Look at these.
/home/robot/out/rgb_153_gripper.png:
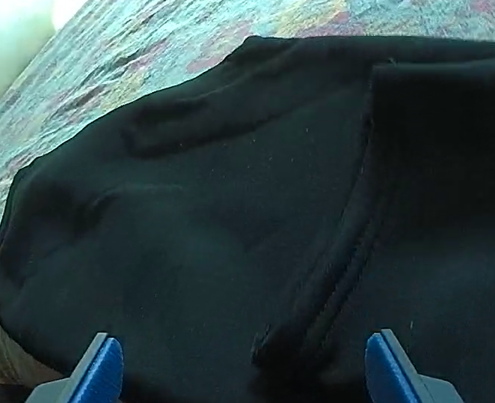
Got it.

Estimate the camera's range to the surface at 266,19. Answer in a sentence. The distance between the lens and the surface at 266,19 is 40.5 centimetres.
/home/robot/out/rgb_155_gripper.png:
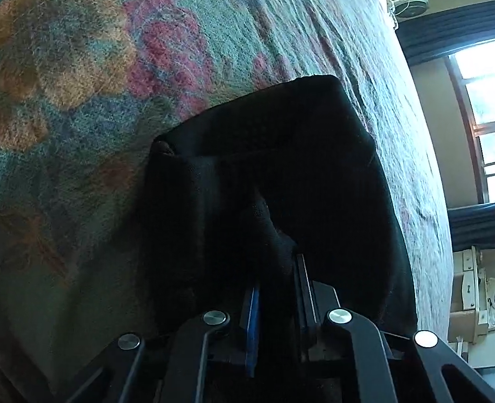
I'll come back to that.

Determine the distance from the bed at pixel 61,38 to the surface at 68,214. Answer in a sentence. distance from the bed at pixel 61,38 to the surface at 68,214 is roughly 6.2 centimetres
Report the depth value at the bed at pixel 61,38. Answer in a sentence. The bed at pixel 61,38 has a depth from the camera of 7.1 centimetres.
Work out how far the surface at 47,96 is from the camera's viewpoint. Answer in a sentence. The surface at 47,96 lies at roughly 6.9 centimetres from the camera.
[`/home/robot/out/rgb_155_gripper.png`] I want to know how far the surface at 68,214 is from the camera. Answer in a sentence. The camera depth at the surface at 68,214 is 7.6 centimetres.
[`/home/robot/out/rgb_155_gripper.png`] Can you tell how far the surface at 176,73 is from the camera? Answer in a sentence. The image puts the surface at 176,73 at a depth of 11.0 centimetres.
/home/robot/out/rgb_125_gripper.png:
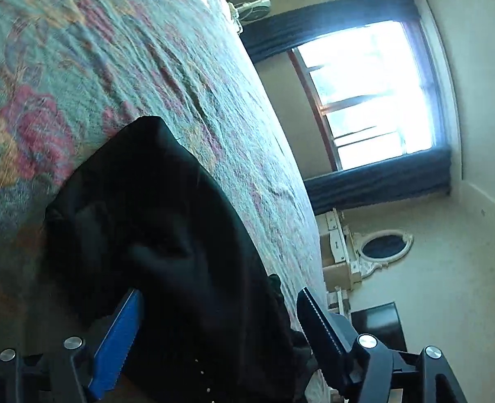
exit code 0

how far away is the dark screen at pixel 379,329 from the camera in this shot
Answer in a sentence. The distance between the camera and the dark screen at pixel 379,329 comes out to 195.6 centimetres.
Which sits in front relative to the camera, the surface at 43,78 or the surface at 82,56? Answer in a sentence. Comparing the surface at 43,78 with the surface at 82,56, the nearer to the camera is the surface at 43,78.
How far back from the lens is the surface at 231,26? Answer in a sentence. By my estimate, the surface at 231,26 is 120.9 centimetres from the camera.
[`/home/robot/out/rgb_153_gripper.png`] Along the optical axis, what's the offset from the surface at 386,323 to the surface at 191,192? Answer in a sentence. The depth offset of the surface at 191,192 relative to the surface at 386,323 is 12.6 centimetres.
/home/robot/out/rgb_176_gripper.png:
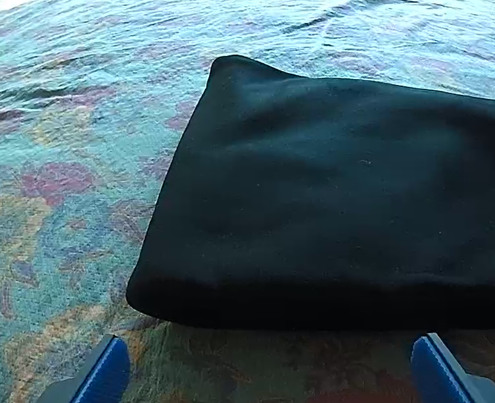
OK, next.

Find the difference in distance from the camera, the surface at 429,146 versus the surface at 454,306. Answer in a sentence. Relative to the surface at 454,306, the surface at 429,146 is further back by 7.1 centimetres.
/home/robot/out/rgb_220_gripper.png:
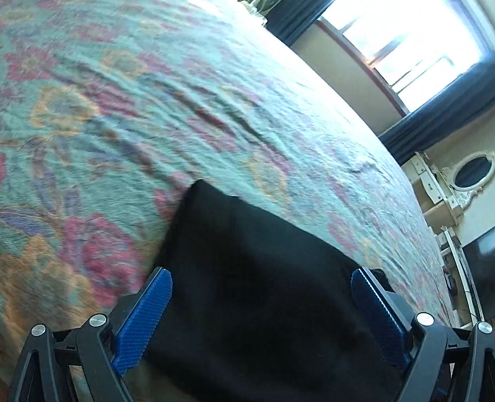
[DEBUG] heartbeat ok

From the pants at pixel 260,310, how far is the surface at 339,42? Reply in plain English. Straight-line distance, the pants at pixel 260,310 to the surface at 339,42: 332.7 centimetres.
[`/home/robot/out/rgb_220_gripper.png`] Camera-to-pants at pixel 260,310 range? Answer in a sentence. The distance between the camera and the pants at pixel 260,310 comes out to 20.3 centimetres.
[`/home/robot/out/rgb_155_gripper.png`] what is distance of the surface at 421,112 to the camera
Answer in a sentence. Seen from the camera, the surface at 421,112 lies at a depth of 113.4 centimetres.
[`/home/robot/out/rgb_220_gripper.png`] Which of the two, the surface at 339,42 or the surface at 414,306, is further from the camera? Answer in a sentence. Of the surface at 339,42 and the surface at 414,306, the camera is farther from the surface at 339,42.
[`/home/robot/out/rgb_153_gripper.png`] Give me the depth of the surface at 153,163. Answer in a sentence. The camera sees the surface at 153,163 at a depth of 30.5 centimetres.
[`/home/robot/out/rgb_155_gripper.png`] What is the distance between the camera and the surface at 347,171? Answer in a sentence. The surface at 347,171 has a depth from the camera of 14.1 centimetres.
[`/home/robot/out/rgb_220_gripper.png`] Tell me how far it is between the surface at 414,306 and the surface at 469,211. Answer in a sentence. The surface at 414,306 and the surface at 469,211 sit about 269.5 centimetres from each other.
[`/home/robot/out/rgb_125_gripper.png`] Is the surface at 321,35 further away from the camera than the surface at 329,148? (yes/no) No
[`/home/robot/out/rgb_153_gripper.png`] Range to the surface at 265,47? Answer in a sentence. The estimated depth of the surface at 265,47 from the camera is 29.3 centimetres.
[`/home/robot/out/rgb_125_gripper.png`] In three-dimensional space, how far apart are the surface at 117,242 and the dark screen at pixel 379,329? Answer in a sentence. The real-world distance between the surface at 117,242 and the dark screen at pixel 379,329 is approximately 256.0 centimetres.
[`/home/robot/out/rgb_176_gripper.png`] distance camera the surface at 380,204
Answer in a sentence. The camera is separated from the surface at 380,204 by 20.6 centimetres.
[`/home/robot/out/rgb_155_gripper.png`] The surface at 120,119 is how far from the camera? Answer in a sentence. The estimated depth of the surface at 120,119 from the camera is 9.0 centimetres.
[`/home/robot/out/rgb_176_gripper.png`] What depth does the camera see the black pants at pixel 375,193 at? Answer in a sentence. The distance between the camera and the black pants at pixel 375,193 comes out to 21.3 centimetres.
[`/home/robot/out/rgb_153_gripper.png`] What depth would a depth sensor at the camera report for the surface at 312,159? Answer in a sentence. The distance from the camera to the surface at 312,159 is 21.8 centimetres.
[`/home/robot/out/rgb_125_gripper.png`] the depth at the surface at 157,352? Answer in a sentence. The z-distance from the camera to the surface at 157,352 is 14.2 centimetres.
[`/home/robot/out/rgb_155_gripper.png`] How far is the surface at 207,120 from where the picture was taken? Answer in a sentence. The camera depth at the surface at 207,120 is 11.8 centimetres.
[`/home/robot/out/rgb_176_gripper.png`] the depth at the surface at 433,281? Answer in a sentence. The distance between the lens and the surface at 433,281 is 16.9 centimetres.
